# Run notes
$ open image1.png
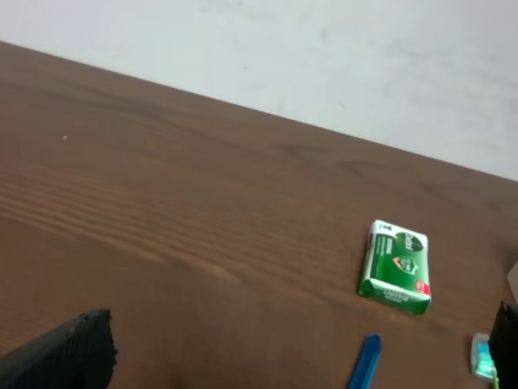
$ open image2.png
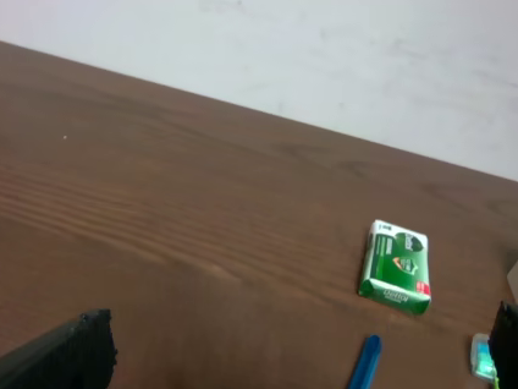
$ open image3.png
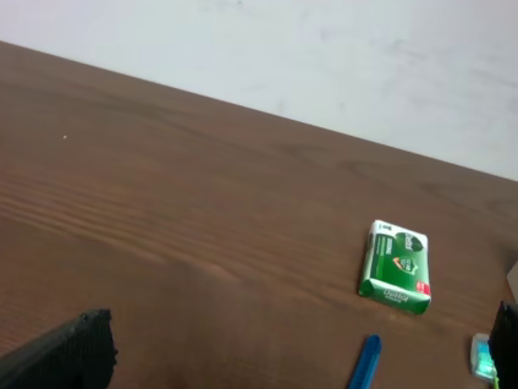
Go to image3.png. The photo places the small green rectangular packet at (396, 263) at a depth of 13.2 in.
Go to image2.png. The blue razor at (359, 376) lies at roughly 10.5 in from the camera.
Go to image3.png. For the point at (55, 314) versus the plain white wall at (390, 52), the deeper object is the plain white wall at (390, 52).
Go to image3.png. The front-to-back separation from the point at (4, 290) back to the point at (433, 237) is 5.5 in.
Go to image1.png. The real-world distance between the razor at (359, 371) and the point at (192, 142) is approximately 13.1 in.
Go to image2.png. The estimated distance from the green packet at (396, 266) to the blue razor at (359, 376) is 4.1 in.
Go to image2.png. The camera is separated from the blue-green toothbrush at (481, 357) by 3.3 in.
